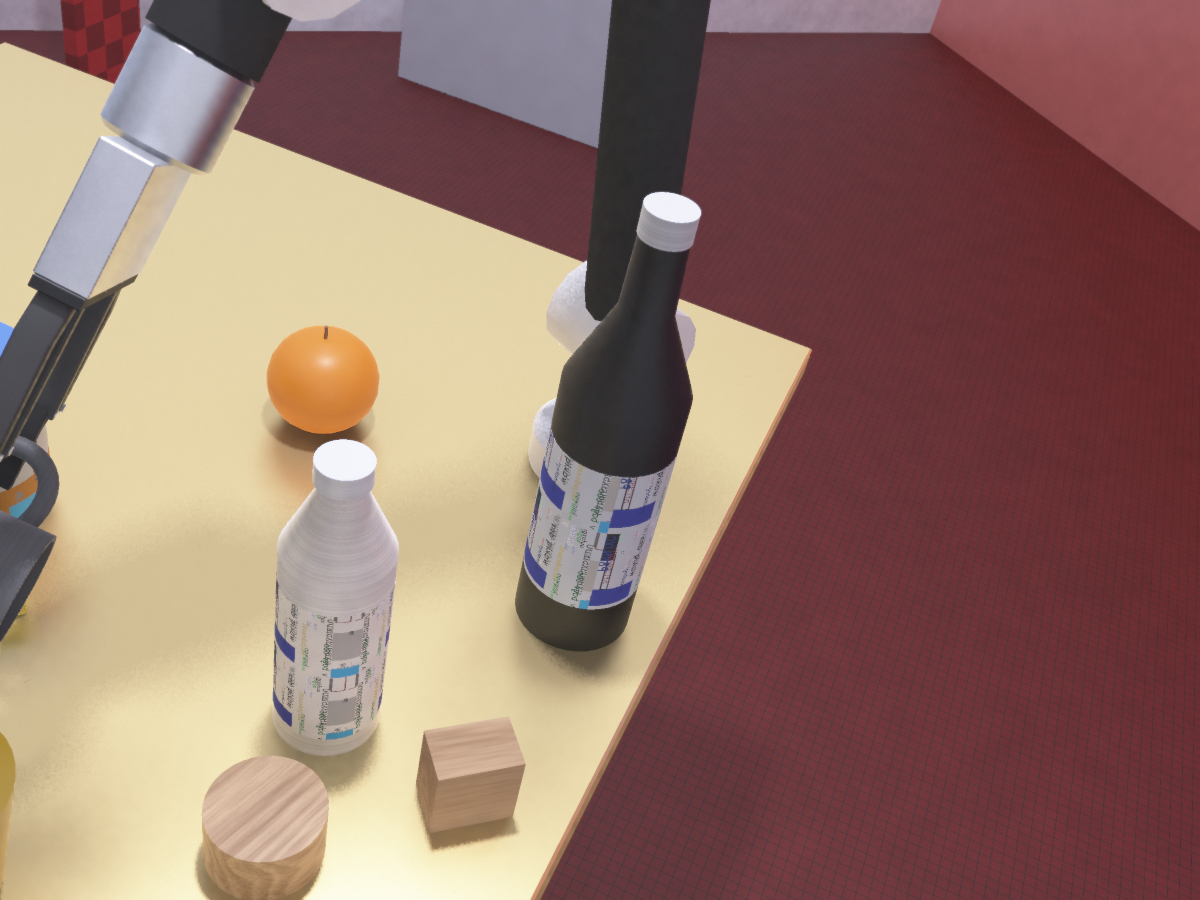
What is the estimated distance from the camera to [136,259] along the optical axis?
597 millimetres

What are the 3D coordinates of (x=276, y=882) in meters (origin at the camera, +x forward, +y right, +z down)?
(0.624, -0.161, 0.216)

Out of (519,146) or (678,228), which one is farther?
(519,146)

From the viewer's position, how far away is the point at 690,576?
868mm

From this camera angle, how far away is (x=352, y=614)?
633 mm

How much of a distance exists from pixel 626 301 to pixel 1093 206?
3.108m

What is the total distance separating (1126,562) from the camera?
225.9 centimetres

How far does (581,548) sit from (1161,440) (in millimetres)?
2188

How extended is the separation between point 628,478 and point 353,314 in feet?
1.352

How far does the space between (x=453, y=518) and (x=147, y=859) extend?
30.9cm

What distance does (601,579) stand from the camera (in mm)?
756

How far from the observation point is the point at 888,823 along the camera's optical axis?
172.6cm

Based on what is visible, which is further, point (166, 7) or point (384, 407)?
point (384, 407)

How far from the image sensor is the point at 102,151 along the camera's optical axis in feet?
1.684

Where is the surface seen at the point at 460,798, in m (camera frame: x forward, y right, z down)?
(0.667, -0.074, 0.186)

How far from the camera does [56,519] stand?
801 millimetres

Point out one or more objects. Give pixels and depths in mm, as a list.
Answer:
- bottle (612, 447): 689 mm
- block (469, 773): 655 mm

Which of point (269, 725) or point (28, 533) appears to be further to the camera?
point (269, 725)
